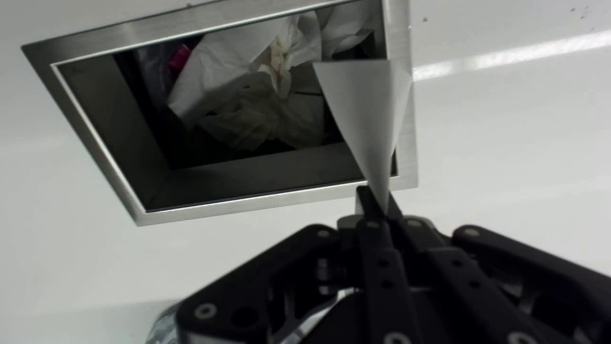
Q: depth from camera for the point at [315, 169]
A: Maybe 0.359 m.
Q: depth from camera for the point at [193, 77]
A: Maybe 0.468 m.
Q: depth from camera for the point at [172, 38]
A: Maybe 0.258 m.
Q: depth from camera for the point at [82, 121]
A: Maybe 0.301 m.
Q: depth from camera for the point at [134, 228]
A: Maybe 0.380 m.
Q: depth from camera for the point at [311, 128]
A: Maybe 0.507 m.
